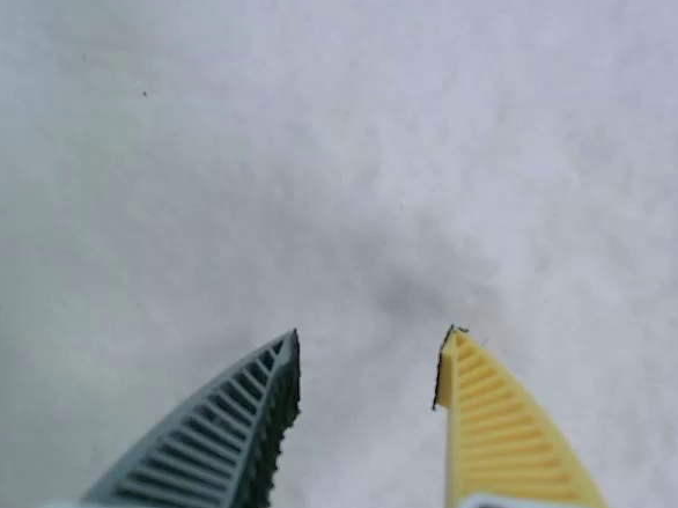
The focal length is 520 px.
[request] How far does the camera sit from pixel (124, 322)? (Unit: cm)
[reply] 14.6 centimetres.
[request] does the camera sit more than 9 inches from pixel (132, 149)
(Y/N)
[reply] N
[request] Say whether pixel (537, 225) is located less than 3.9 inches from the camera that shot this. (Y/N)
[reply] N
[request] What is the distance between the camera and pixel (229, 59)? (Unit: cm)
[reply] 14.1 centimetres, roughly.
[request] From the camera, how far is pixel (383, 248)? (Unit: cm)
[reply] That's 14.2 centimetres.
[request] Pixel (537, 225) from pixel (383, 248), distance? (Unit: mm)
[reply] ~41 millimetres
